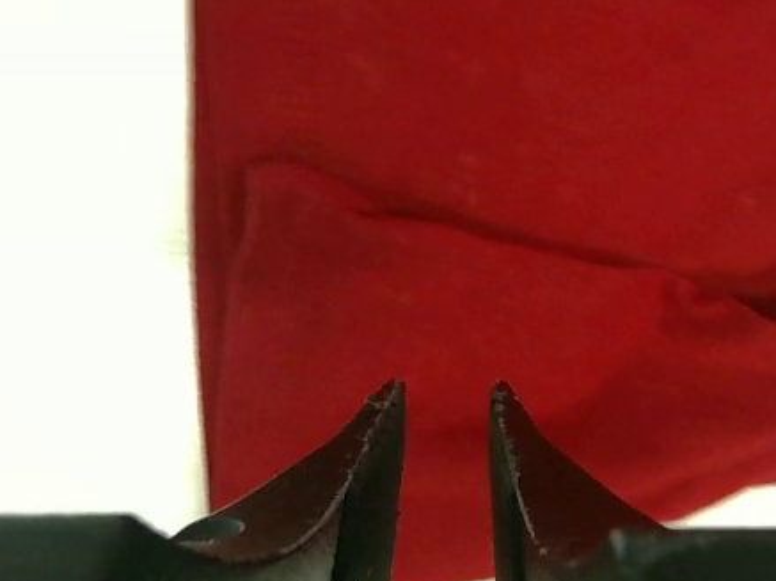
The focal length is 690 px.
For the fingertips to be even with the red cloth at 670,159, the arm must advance 9.1 cm.
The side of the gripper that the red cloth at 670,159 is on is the right.
